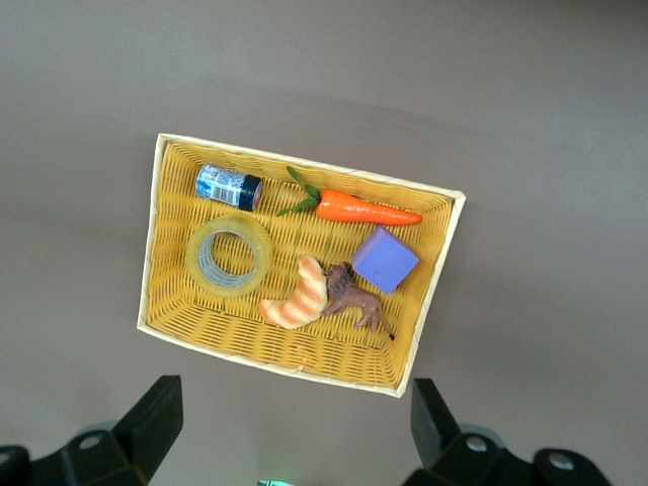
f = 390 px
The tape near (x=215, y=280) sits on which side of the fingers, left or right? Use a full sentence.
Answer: To grasp the tape near (x=215, y=280), the jaws have to slide left.
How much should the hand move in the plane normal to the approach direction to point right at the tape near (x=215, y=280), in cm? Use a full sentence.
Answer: In the gripper's frame, pointing the fingers straight at the tape near (x=215, y=280) calls for a shift of 14.1 cm left and 3.5 cm down.
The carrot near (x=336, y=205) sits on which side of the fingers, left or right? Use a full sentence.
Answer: To grasp the carrot near (x=336, y=205), the jaws have to slide right.
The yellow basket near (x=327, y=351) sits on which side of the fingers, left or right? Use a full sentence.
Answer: To grasp the yellow basket near (x=327, y=351), the jaws have to slide right.
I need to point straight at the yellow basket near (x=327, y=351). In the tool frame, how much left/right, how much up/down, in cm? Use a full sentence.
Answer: The sideways and vertical offset from the gripper's axis to the yellow basket near (x=327, y=351) is 1.6 cm right and 14.4 cm down.
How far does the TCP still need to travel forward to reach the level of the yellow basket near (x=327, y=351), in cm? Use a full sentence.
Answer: Depth-wise, along the approach, the yellow basket near (x=327, y=351) lies in front of the fingers by 39.7 cm.
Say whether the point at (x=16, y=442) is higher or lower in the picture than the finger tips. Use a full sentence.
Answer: The point at (x=16, y=442) is lower in the picture.
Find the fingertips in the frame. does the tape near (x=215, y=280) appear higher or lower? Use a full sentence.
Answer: The tape near (x=215, y=280) is higher in the frame.
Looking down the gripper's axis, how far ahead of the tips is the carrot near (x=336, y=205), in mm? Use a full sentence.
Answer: Looking down the gripper's axis, the fingertips are behind the carrot near (x=336, y=205) by 370 mm.
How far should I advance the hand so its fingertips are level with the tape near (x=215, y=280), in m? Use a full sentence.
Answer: Measured along the approach axis, the fingertips are short of the tape near (x=215, y=280) by 0.383 m.
